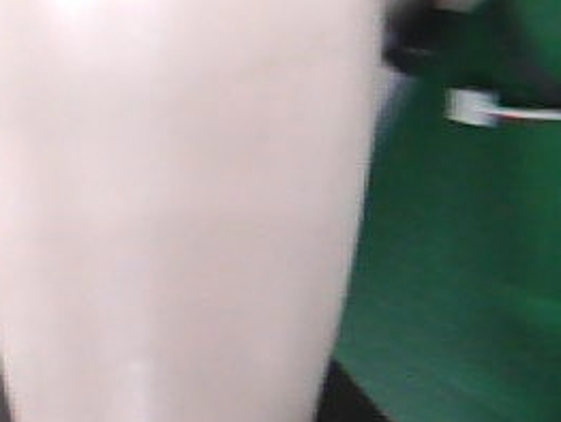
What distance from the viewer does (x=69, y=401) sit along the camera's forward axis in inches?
3.53

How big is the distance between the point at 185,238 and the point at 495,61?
143 millimetres

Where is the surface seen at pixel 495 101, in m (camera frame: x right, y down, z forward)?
(0.043, -0.022, 0.218)

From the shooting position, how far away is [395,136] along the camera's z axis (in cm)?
22.2

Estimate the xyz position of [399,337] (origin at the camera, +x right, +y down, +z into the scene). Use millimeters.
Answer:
(25, 26, 231)

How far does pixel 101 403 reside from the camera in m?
0.089

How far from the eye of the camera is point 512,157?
0.221 meters

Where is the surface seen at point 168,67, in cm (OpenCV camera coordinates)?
(-0.9, -1.1, 8.3)

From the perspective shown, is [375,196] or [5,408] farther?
[375,196]

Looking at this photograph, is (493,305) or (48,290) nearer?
(48,290)

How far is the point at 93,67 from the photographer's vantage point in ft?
0.271

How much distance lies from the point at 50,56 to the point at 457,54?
5.73 inches

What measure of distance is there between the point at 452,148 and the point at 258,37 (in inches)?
5.59

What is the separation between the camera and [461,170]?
0.729 ft

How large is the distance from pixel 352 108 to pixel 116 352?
0.029 m

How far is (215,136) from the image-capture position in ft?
0.279

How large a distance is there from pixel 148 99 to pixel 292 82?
1.2 cm

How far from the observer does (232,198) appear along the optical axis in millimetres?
87

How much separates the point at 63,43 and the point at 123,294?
0.021 meters

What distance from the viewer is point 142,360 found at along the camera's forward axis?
88 mm
